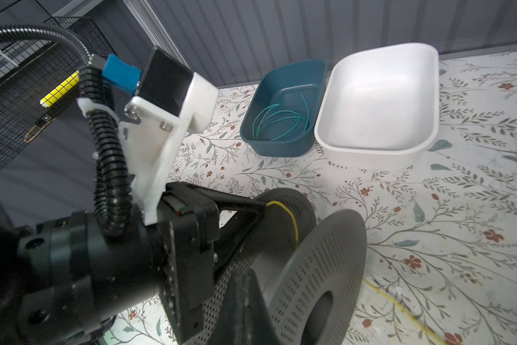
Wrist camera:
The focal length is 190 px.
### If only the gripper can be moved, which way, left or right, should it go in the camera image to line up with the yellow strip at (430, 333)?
right

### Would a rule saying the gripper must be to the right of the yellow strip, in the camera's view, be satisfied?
no

